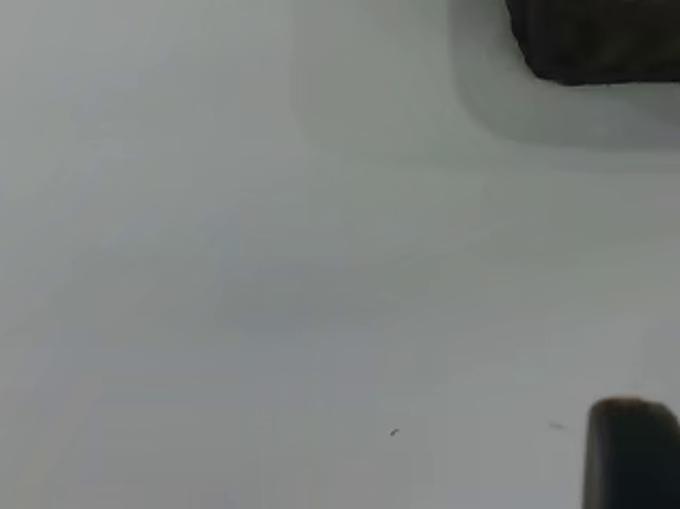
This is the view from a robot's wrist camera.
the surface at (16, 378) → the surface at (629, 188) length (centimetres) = 25
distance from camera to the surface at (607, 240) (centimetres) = 51
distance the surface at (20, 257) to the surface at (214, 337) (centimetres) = 8
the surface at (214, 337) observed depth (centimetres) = 49
